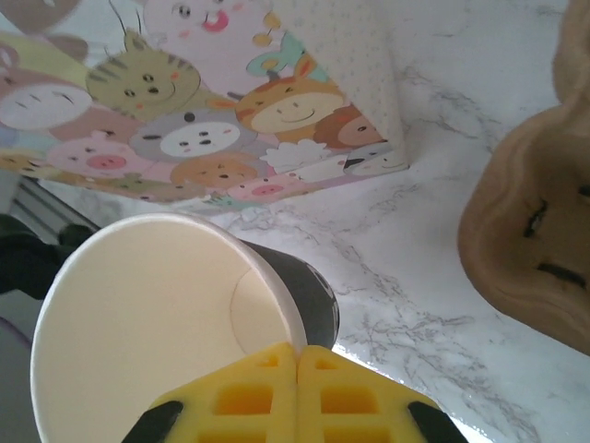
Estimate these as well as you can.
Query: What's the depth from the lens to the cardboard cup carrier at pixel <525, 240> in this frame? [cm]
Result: 20.0
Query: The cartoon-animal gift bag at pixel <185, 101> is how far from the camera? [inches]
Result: 6.8
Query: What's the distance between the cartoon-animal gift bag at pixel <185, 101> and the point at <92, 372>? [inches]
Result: 4.7
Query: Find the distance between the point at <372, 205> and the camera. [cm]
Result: 29.6
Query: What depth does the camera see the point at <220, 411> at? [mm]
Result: 68
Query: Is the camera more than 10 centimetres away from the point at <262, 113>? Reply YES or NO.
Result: YES.
